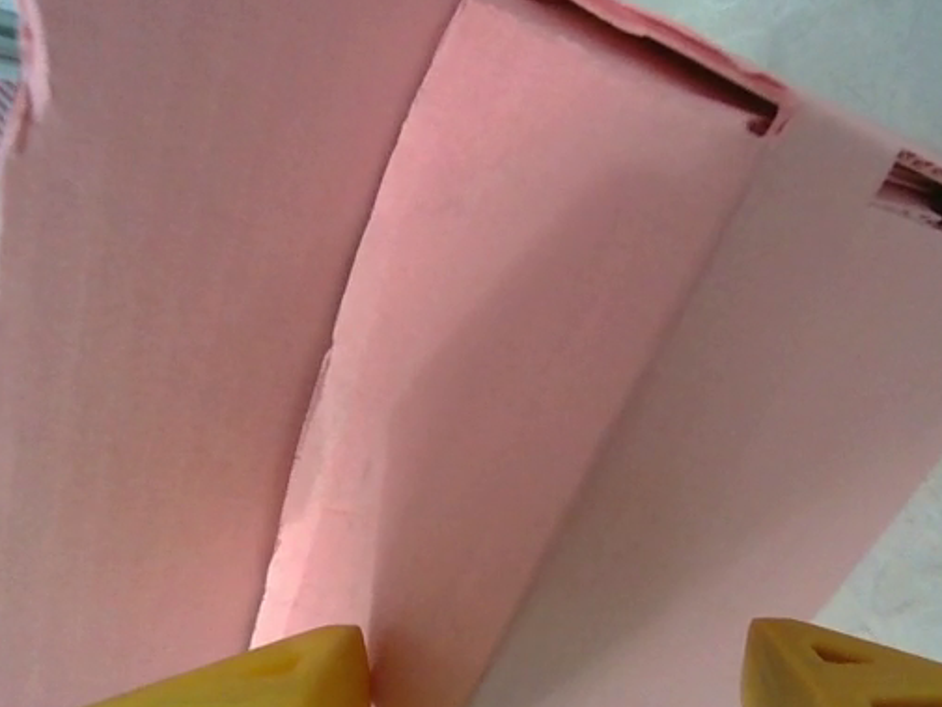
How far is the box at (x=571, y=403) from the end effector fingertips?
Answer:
4.2 centimeters
